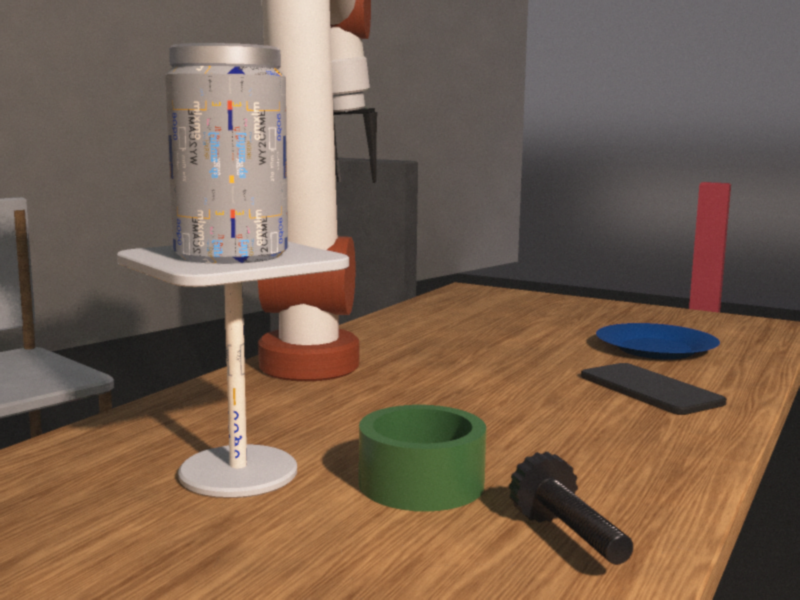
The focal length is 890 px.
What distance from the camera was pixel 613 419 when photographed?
0.84 metres

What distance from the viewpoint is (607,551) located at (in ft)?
1.77

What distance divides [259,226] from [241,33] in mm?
4121

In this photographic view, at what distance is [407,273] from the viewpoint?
2.24 meters

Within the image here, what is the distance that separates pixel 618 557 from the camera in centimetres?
54.2

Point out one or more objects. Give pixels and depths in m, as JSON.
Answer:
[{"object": "jar", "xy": [227, 152], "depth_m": 0.606}]

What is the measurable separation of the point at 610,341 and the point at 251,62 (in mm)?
626

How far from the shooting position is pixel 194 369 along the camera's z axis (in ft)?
12.31

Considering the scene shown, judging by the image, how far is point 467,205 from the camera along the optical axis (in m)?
6.00

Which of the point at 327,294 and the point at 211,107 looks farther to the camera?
the point at 327,294

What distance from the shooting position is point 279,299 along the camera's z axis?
94.7 cm

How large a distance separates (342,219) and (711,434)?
1.57 m

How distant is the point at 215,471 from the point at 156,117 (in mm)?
3785

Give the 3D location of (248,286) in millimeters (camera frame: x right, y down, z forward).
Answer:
(-806, -72, 4755)

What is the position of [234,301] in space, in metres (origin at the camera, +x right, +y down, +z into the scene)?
(-0.124, 0.001, 0.670)

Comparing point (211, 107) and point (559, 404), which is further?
point (559, 404)

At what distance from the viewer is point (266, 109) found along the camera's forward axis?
61.4 centimetres

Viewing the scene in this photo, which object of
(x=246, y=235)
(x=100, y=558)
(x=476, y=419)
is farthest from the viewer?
(x=476, y=419)
